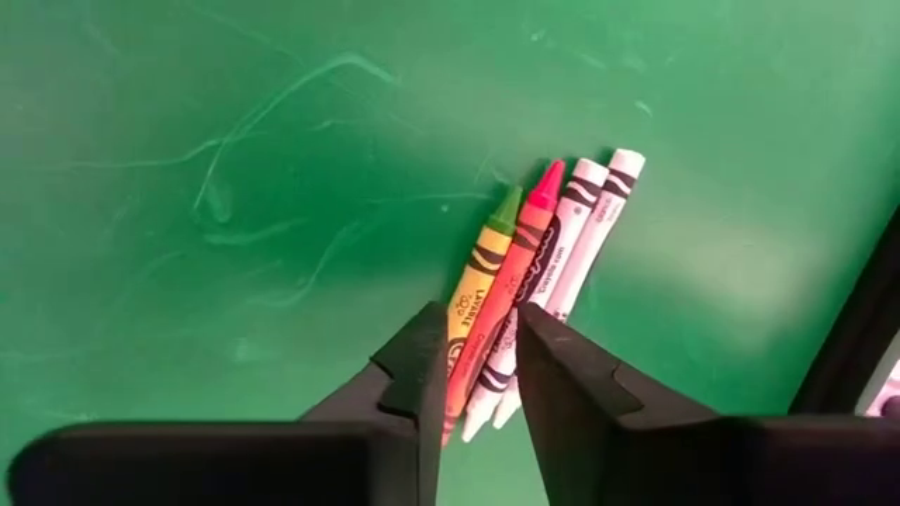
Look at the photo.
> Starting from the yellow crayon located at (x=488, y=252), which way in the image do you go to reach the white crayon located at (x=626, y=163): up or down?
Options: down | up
up
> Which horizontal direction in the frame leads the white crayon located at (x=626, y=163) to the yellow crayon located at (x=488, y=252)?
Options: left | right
left
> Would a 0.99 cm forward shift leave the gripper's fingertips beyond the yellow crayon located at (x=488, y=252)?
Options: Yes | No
No
